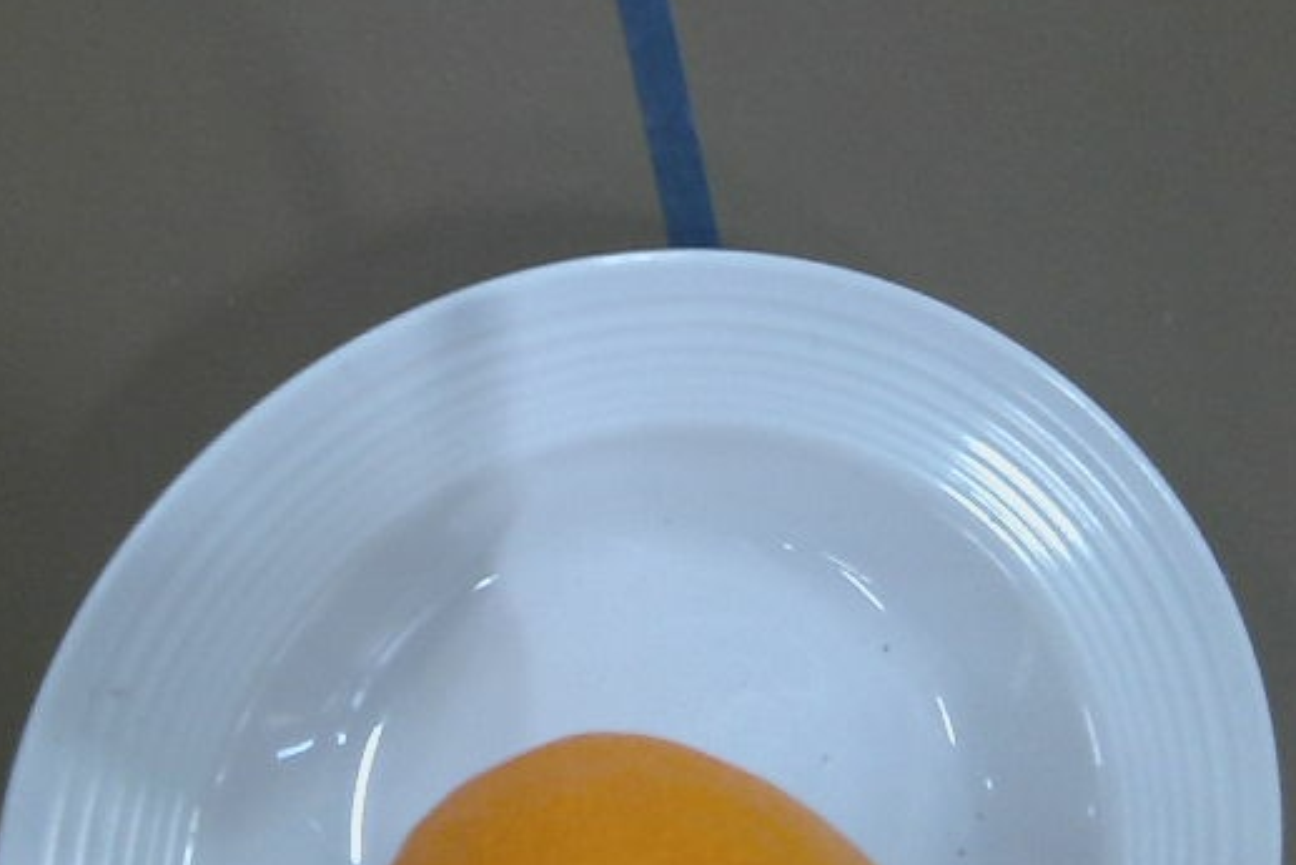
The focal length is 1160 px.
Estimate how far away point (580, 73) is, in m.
0.207
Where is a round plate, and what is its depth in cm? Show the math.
Pixel: (760, 510)
Edges: (76, 621), (1239, 621)
Size in the image = 1239 - 76 = 1163 px
True size ≈ 19.3 cm
Distance = focal length · true size / size in the image = 1160 · 19.3 / 1163 = 19.3 cm
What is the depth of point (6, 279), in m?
0.197
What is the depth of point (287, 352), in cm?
20.4
